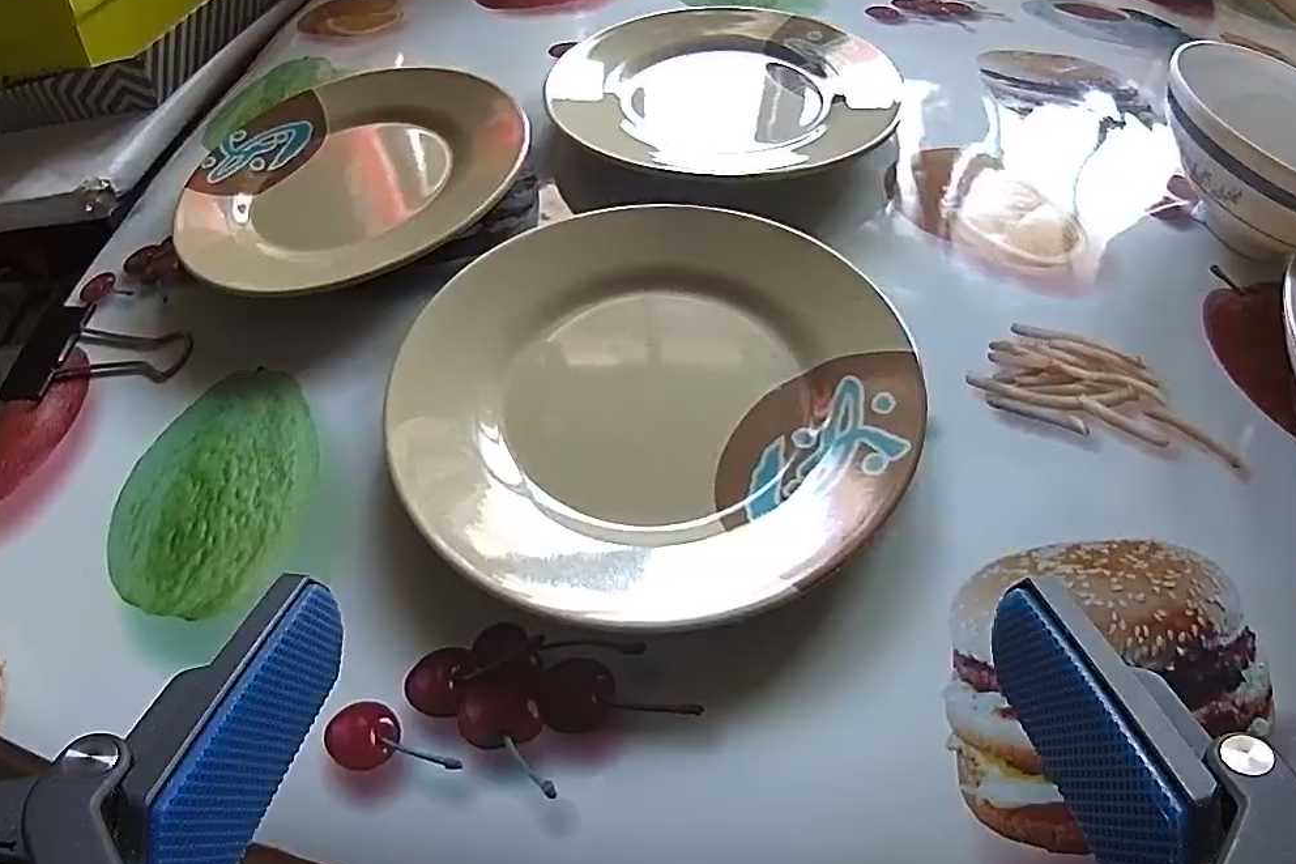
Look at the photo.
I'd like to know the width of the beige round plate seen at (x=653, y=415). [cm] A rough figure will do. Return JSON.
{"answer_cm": 15}

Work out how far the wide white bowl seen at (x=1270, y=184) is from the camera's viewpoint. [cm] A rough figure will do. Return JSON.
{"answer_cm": 21}

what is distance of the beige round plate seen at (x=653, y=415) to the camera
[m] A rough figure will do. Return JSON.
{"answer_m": 0.22}

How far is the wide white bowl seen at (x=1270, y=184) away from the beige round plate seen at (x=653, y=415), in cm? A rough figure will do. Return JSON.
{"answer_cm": 23}

